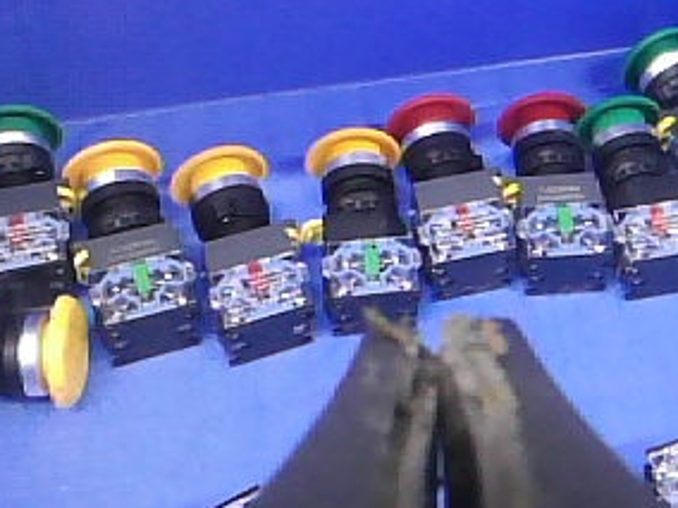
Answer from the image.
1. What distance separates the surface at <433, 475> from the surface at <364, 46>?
About 40.7 cm
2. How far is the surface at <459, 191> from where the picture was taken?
About 45.0 cm
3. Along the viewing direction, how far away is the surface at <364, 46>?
About 50.0 cm
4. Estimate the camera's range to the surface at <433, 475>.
About 10.7 cm
